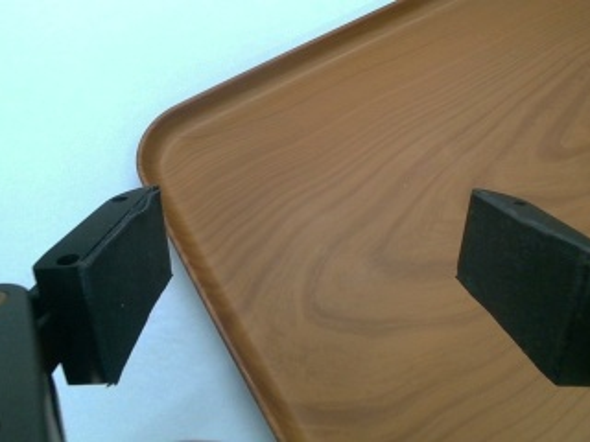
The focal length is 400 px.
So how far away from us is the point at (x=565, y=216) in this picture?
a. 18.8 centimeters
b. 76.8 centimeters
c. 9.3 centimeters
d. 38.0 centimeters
a
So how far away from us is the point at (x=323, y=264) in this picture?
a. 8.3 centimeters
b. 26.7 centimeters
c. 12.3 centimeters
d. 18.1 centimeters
d
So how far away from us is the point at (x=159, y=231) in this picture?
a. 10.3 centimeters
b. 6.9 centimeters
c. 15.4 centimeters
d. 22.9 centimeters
a
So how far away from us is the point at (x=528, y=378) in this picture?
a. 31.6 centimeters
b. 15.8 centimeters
b
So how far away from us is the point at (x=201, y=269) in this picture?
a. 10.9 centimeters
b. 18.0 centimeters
b
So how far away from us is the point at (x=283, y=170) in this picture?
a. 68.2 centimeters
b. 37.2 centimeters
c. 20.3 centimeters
c
